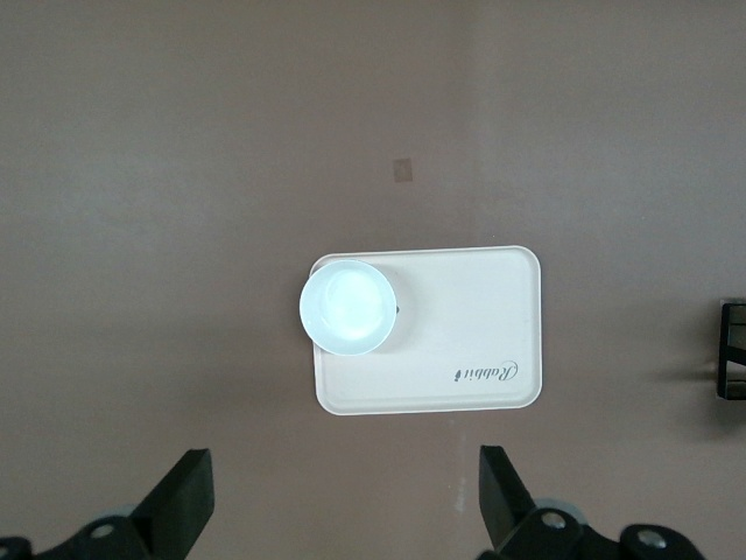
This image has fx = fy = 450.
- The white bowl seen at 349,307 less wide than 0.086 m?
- no
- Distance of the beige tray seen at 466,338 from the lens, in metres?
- 0.609 m
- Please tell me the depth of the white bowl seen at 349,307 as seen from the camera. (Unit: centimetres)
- 59.1 cm
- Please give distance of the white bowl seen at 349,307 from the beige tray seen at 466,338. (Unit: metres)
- 0.164 m
